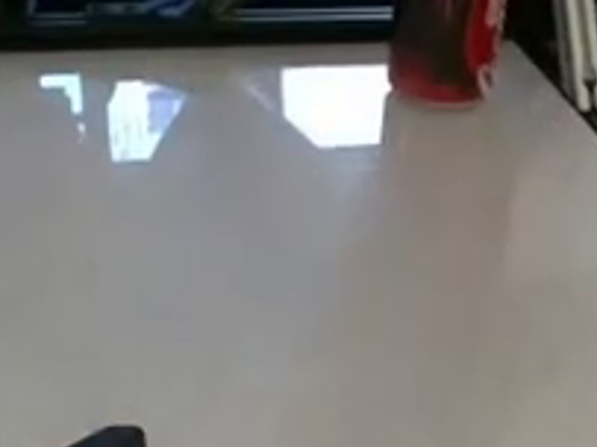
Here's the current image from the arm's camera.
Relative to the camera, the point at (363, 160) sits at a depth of 51.8 centimeters.
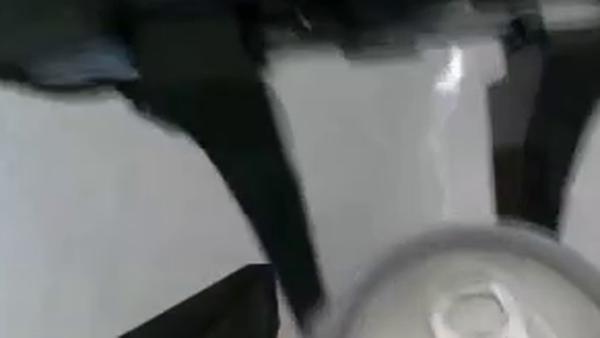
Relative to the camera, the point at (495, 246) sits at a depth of 13.4 centimeters.
